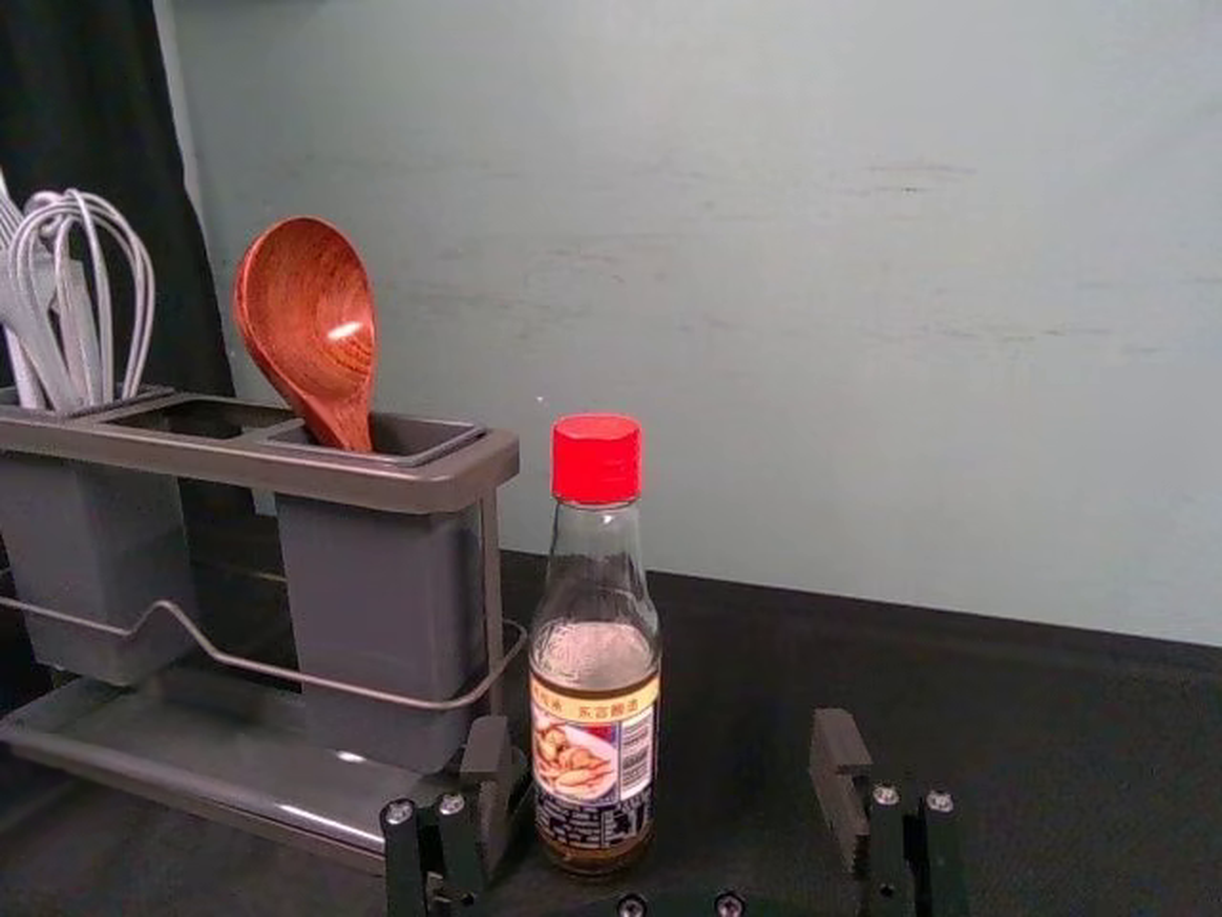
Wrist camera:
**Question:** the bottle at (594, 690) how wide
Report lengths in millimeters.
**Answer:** The bottle at (594, 690): about 44 millimeters.

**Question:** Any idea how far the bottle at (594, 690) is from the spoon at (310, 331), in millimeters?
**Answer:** Best guess: 161 millimeters.

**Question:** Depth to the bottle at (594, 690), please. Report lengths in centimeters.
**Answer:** Close to 24.6 centimeters.

